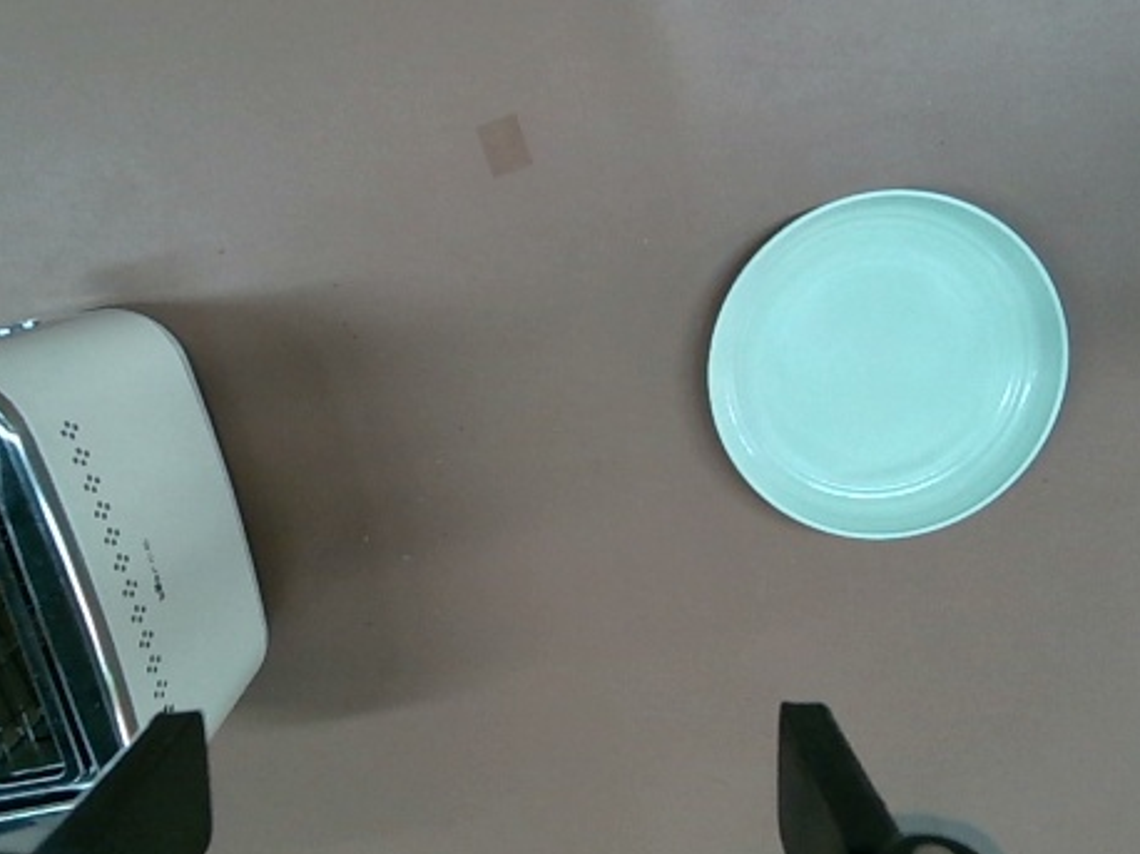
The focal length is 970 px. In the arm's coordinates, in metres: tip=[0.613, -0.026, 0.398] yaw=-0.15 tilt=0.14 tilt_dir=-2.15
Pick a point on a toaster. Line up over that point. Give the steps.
Toaster: at (23, 471)
Spot straight below the gripper: (584, 319)
Gap right in the image ≈ -0.229 m
Gap up in the image ≈ -0.031 m
Image right, in the arm's axes = (cos(yaw), sin(yaw)) = (cos(-0.15), sin(-0.15)) = (0.989, -0.149)
Image up, in the arm's axes = (-sin(yaw), cos(yaw)) = (0.149, 0.989)
Move = gap right × image right + gap up × image up = -0.229 × (0.989, -0.149) + (-0.031) × (0.149, 0.989) = (-0.231, 0.003) m
New position = tip + move = (0.613, -0.026) + (-0.231, 0.003) = (0.382, -0.023) m
Length of the move = √((-0.231)² + 0.003²) = 0.231 m
Lined up already (within 0.02 m)? 0.231 ≥ 0.02, so no
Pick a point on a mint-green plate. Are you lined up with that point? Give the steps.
Mint-green plate: at (887, 359)
Spot straight below the gripper: (584, 319)
Gap right in the image ≈ 0.174 m
Gap up in the image ≈ -0.024 m
Image right, in the arm's axes = (cos(yaw), sin(yaw)) = (cos(-0.15), sin(-0.15)) = (0.989, -0.149)
Image up, in the arm's axes = (-sin(yaw), cos(yaw)) = (0.149, 0.989)
Move = gap right × image right + gap up × image up = 0.174 × (0.989, -0.149) + (-0.024) × (0.149, 0.989) = (0.169, -0.050) m
New position = tip + move = (0.613, -0.026) + (0.169, -0.050) = (0.782, -0.076) m
Length of the move = √(0.169² + (-0.050)²) = 0.176 m
Lined up (within 0.02 m)? 0.176 ≥ 0.02, so no
